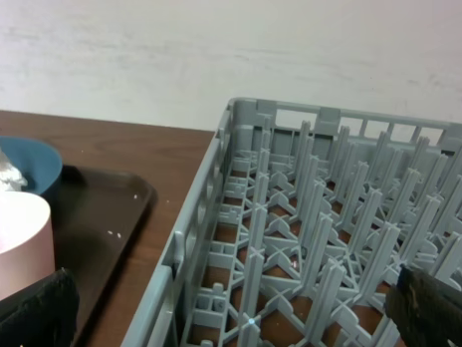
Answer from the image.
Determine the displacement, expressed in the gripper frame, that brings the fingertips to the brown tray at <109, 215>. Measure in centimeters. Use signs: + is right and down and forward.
(-14.4, 12.6, 25.3)
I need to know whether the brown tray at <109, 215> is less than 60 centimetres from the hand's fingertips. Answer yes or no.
Yes
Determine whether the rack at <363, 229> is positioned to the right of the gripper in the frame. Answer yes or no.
Yes
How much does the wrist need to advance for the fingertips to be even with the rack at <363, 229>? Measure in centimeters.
19.9
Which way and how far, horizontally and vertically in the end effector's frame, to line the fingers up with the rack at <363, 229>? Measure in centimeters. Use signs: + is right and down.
(13.2, 10.9)
